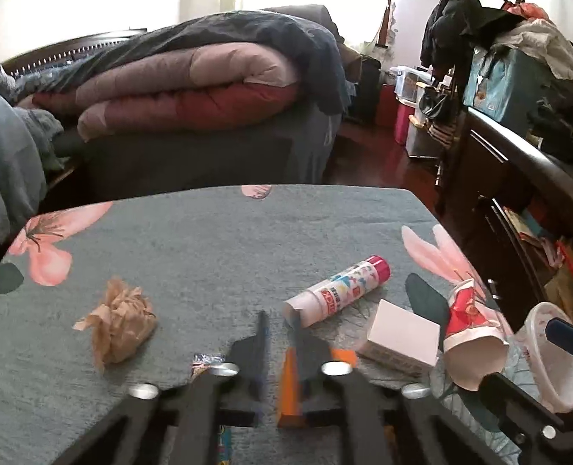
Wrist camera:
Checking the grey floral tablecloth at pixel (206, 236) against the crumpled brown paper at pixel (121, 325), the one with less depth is the crumpled brown paper.
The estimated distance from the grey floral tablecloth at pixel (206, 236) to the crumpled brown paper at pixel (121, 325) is 11.7 cm.
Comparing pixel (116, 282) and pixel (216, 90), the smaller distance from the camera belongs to pixel (116, 282).
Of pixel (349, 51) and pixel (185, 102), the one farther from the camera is pixel (349, 51).
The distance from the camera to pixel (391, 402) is 6.5 cm.
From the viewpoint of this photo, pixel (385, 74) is 221.9 cm away.
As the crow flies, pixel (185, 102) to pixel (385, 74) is 260.8 cm.
